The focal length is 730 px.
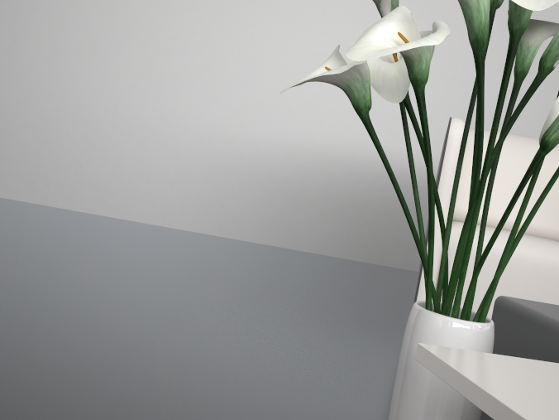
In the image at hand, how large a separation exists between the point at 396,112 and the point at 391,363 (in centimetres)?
215

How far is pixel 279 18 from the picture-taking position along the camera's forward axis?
3658 millimetres

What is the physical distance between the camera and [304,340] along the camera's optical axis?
6.48ft

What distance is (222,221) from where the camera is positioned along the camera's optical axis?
3.72m

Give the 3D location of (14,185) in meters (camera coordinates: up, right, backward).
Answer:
(0.12, -1.26, -3.50)

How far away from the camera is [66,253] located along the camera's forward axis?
2.47m

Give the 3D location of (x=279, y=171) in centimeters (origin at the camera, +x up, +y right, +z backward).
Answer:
(20, 0, -375)

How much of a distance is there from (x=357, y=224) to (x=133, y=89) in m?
1.35

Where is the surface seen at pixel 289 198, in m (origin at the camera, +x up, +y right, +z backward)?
(0.06, 0.05, -3.77)

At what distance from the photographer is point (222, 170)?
3.69 metres

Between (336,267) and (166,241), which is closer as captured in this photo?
(166,241)

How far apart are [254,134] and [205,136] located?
25 centimetres

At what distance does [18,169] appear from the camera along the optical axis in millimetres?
3497

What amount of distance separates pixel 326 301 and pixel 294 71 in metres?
1.53

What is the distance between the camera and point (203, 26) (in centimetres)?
359

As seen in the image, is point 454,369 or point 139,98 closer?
point 454,369

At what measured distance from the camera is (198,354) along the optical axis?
165cm

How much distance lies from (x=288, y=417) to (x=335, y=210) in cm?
249

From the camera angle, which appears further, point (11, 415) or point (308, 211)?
point (308, 211)

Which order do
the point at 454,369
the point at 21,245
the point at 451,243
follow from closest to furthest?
the point at 454,369, the point at 451,243, the point at 21,245

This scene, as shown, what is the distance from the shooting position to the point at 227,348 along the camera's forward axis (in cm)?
175

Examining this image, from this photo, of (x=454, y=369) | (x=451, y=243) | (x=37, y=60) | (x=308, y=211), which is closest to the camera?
(x=454, y=369)

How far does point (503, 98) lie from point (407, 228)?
10.6 feet
